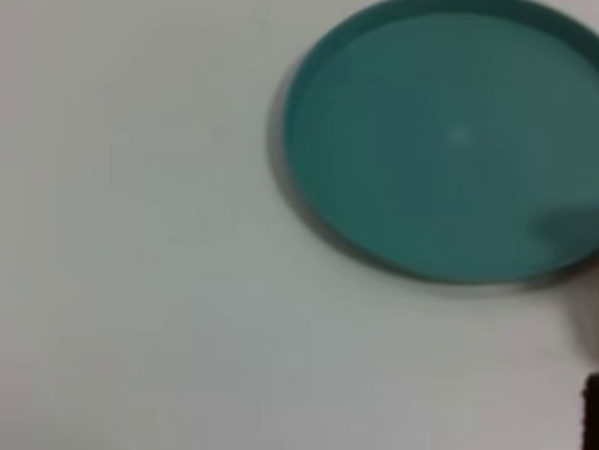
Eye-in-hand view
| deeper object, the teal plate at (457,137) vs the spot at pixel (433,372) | the teal plate at (457,137) |
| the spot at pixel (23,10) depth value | 555 mm |
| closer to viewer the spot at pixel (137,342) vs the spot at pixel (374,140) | the spot at pixel (137,342) |
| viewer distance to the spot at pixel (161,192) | 467 mm |
